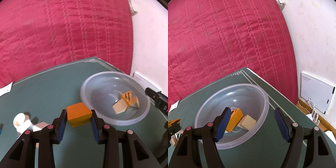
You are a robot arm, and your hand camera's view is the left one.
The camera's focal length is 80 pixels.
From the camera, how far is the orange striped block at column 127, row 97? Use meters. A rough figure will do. 0.20
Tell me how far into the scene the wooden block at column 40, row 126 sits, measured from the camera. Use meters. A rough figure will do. 0.15
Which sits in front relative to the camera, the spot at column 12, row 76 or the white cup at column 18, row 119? white cup at column 18, row 119
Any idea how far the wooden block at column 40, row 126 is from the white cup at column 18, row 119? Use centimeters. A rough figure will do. 9
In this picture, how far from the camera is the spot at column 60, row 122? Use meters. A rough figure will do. 0.08
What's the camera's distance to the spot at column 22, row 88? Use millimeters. 324
